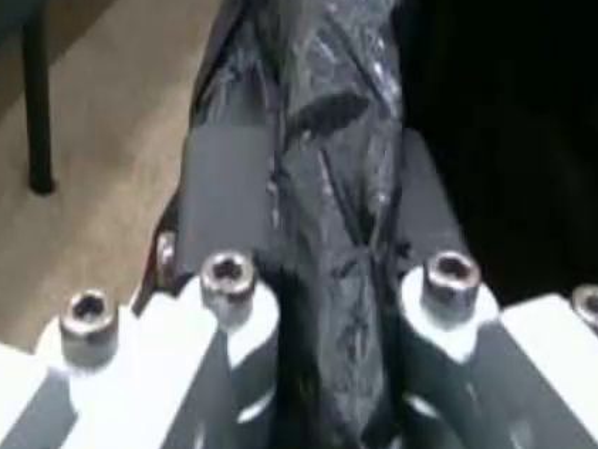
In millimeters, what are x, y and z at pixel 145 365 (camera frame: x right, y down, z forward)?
(-17, 12, 79)

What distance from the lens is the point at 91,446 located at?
7.0 centimetres

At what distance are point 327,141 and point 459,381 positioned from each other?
0.029 m

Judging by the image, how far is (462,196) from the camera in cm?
23.0

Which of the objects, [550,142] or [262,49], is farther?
[550,142]

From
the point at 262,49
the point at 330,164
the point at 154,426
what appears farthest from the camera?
the point at 262,49

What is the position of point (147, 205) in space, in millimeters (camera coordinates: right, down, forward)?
(-168, -17, 759)

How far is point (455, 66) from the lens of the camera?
0.209 m

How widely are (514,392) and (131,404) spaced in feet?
0.139

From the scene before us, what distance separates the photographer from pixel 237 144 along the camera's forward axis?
0.113 m

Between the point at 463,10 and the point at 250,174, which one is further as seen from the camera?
the point at 463,10

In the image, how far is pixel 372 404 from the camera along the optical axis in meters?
0.089

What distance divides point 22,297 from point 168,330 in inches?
24.30

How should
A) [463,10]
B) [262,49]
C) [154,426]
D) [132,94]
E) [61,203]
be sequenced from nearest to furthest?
1. [154,426]
2. [262,49]
3. [463,10]
4. [61,203]
5. [132,94]

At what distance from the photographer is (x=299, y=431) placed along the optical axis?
94 millimetres

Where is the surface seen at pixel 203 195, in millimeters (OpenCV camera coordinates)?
(-15, -3, 105)

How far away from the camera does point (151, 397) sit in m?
0.075

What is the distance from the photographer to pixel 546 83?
0.219 metres

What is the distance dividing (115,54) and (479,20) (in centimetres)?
77.6

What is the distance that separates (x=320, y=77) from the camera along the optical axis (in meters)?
0.100

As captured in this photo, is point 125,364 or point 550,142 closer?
point 125,364

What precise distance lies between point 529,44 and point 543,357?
0.489 feet

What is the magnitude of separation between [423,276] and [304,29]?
0.032 metres
